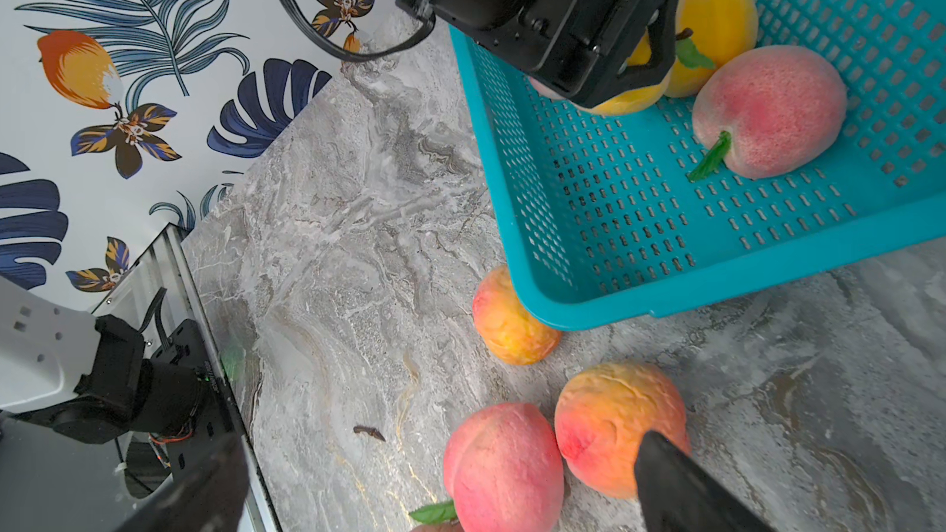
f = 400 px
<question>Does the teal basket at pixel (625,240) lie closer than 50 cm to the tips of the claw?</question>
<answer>Yes</answer>
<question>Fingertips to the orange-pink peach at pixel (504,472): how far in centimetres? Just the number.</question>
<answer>14.5</answer>
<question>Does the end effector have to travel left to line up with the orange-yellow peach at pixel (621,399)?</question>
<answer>No</answer>
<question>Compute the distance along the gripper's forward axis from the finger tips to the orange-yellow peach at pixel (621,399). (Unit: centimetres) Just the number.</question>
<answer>9.1</answer>
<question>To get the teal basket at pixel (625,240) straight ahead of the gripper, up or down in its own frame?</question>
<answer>down</answer>
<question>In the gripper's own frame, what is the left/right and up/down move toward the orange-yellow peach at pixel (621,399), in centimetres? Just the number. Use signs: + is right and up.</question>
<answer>9.4, -8.3</answer>
